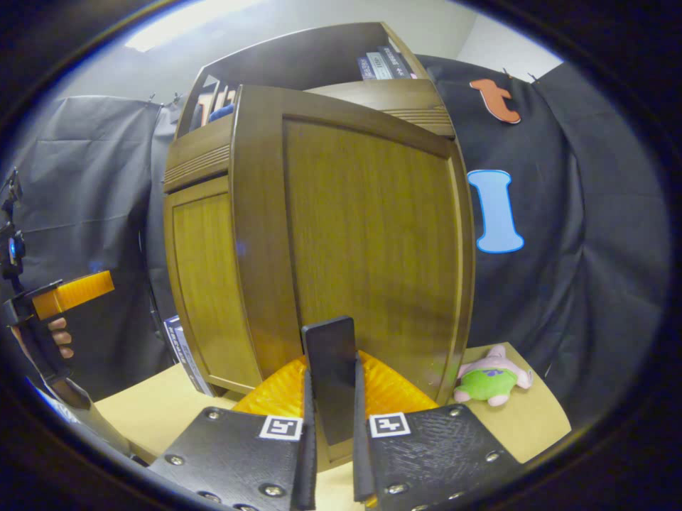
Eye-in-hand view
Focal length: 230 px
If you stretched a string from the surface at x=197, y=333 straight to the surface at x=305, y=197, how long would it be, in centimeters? Taking depth into account, the surface at x=197, y=333 and the surface at x=305, y=197 are 44.0cm apart.
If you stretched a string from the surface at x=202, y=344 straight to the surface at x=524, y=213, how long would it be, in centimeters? Taking depth into account, the surface at x=202, y=344 and the surface at x=524, y=213 are 102.0cm apart.
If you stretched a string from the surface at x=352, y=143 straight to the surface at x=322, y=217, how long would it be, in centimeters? Taking depth into account, the surface at x=352, y=143 and the surface at x=322, y=217 are 7.8cm apart.
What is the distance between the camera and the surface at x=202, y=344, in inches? The surface at x=202, y=344 lies at roughly 15.7in from the camera.
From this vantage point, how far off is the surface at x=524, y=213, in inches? The camera sees the surface at x=524, y=213 at a depth of 22.5in.
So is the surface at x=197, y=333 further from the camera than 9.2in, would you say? Yep
